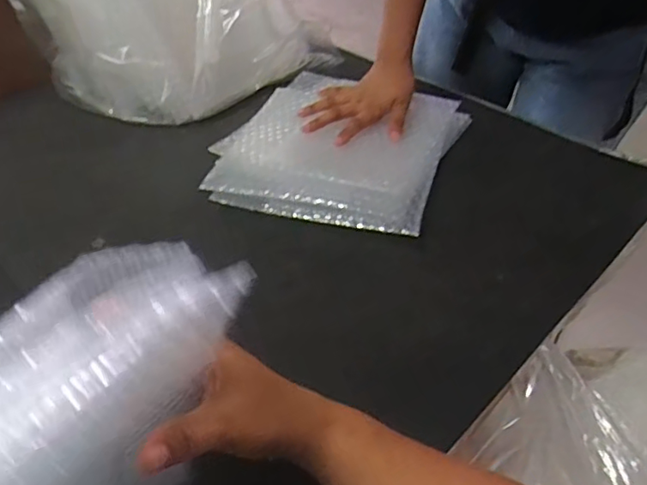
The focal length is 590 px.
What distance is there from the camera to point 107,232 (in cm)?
65.7

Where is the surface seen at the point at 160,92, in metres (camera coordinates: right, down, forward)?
(-0.222, -0.206, 0.806)

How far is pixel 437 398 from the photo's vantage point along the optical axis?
20.50 inches

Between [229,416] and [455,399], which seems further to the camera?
[455,399]

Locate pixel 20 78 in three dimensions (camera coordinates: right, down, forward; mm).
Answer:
(-444, -241, 863)

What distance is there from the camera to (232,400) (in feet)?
1.041

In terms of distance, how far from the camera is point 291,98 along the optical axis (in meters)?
0.808

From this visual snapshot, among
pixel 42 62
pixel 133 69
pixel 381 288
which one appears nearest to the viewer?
pixel 381 288

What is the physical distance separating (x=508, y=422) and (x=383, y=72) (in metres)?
0.442

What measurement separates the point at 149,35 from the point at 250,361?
1.907 feet

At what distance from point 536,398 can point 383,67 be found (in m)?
0.437

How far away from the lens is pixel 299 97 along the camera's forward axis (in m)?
0.804

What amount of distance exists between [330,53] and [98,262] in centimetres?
75.7

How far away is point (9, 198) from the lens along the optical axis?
701mm

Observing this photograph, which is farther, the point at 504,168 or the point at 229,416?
the point at 504,168

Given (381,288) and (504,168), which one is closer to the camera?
(381,288)

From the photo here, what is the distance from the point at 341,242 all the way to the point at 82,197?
12.56 inches

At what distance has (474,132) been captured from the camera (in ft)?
2.501

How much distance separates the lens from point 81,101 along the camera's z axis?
0.849 meters

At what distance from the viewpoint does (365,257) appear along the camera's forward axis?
0.610 meters

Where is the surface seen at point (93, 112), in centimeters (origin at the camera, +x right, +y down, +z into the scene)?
(-32.5, -18.3, 83.1)

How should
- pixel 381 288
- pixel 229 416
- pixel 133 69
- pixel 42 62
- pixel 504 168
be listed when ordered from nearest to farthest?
1. pixel 229 416
2. pixel 381 288
3. pixel 504 168
4. pixel 133 69
5. pixel 42 62

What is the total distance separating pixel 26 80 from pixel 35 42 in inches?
2.53
